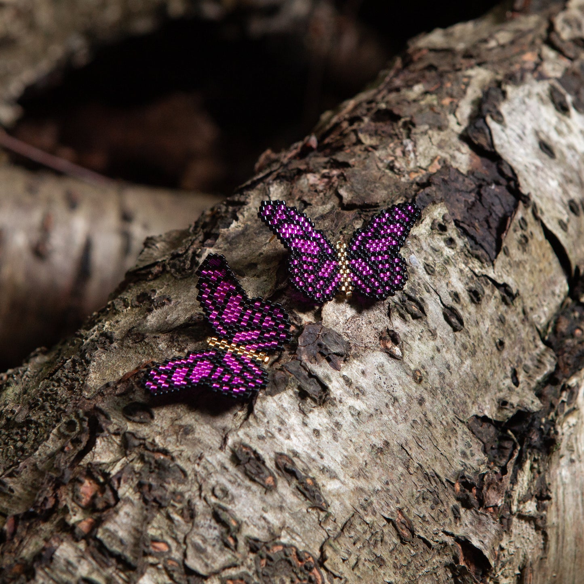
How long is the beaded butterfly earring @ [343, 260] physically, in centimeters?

Around 3.8 cm.

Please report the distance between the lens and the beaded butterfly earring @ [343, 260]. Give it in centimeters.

Around 21.5 cm.

